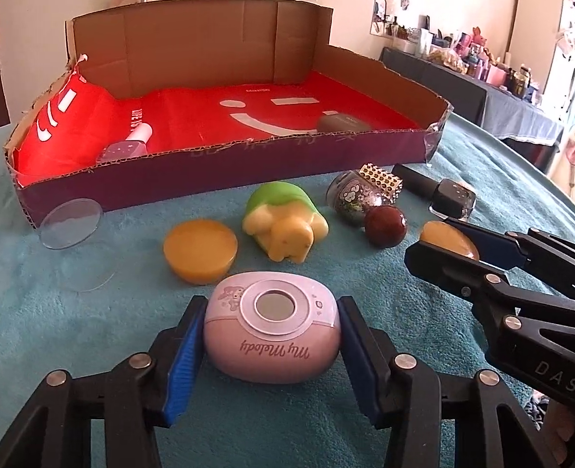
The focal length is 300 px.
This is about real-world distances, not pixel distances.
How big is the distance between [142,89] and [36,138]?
22.2cm

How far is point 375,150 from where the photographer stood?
0.757ft

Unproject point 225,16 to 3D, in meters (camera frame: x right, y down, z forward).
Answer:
(-0.079, -0.292, 0.315)

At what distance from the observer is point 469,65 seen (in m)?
1.227

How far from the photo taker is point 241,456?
0.085 meters

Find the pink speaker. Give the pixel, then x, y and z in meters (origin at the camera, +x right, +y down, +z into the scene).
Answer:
(272,334), at (-0.005, 0.033, 0.094)

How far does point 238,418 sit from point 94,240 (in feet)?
0.433

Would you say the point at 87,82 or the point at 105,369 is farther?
the point at 87,82

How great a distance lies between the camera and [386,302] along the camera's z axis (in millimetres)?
148

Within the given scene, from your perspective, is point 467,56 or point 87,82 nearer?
point 87,82

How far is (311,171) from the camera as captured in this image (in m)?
0.227

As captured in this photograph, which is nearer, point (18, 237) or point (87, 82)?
point (18, 237)

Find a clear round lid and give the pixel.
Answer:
(71, 224)

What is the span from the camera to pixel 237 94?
14.54 inches

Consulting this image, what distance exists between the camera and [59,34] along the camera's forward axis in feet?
2.349

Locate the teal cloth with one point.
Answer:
(9,305)

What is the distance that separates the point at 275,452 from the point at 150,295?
93mm

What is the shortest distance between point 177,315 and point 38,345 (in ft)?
0.248

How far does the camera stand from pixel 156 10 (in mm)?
270

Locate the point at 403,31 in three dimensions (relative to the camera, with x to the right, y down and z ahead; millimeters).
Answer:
(616, -1027, 1180)

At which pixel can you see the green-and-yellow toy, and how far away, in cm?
[285,223], 14.6 cm
